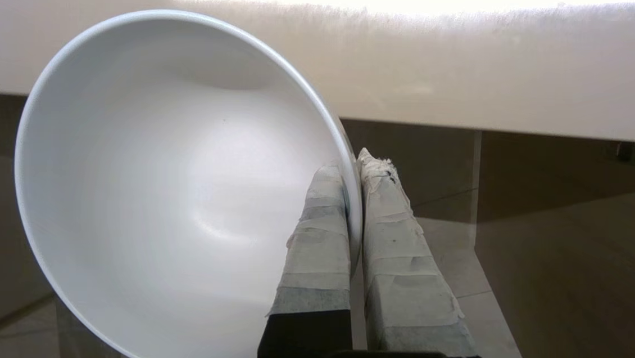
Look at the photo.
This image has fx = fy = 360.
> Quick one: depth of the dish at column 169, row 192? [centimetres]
17.0 centimetres
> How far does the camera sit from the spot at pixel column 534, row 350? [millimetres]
550 millimetres
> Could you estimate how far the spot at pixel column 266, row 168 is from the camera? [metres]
0.174 metres
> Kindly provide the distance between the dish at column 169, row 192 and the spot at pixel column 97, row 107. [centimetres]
4.8 centimetres
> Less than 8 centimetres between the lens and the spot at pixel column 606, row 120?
no
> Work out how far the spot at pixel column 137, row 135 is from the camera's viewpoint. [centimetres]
15.7 centimetres
